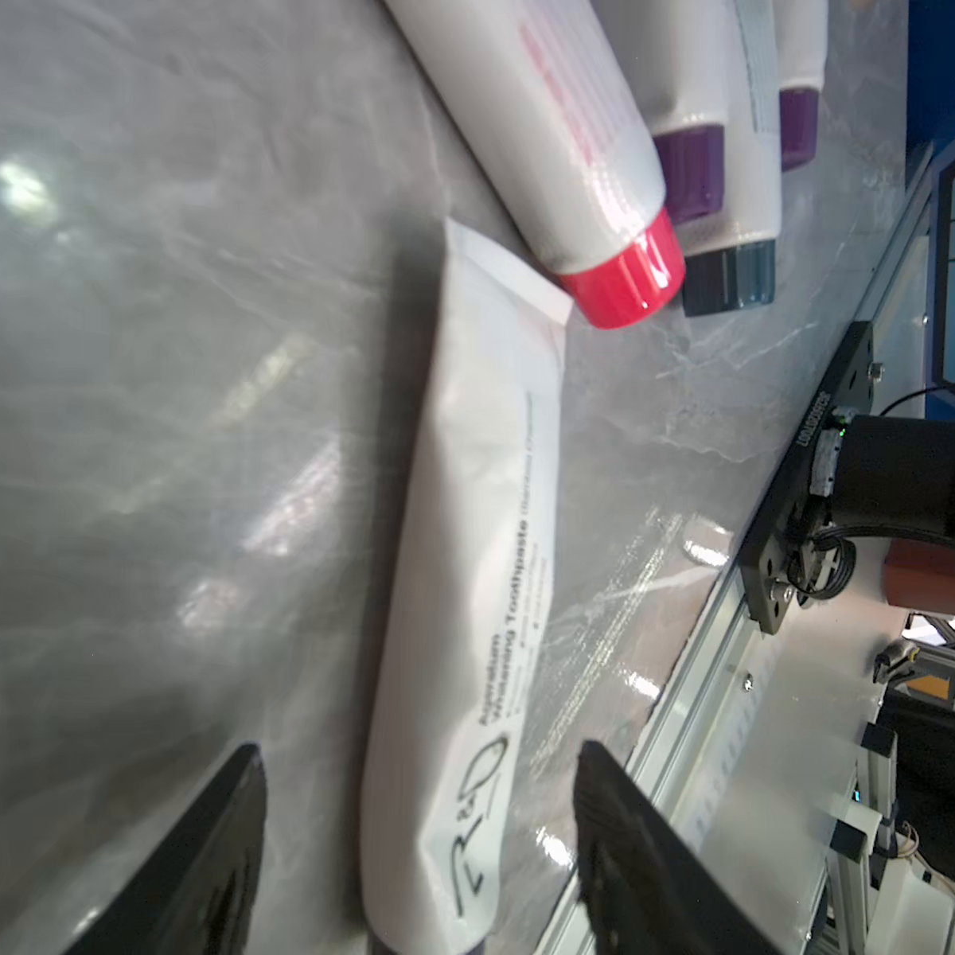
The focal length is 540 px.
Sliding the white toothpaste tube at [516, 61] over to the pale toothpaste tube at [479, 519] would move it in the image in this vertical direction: down.
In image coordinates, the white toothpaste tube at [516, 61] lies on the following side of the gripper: right.
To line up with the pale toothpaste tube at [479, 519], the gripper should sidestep right.
